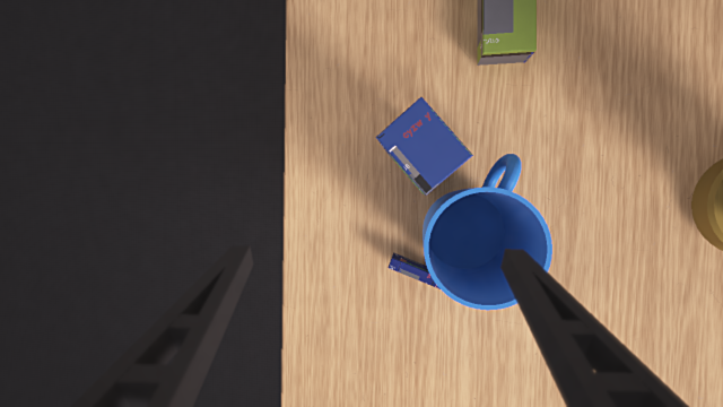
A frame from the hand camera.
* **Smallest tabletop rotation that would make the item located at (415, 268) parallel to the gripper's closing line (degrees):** 20
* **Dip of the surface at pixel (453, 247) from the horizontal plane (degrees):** 0
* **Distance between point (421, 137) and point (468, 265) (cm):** 16
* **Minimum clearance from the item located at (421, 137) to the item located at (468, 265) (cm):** 1
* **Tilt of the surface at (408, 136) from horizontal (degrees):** 0
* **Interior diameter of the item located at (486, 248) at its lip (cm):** 7
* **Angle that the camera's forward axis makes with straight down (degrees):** 9
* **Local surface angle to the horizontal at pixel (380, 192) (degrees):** 0
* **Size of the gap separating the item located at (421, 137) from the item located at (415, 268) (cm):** 6
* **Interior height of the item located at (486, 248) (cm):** 11
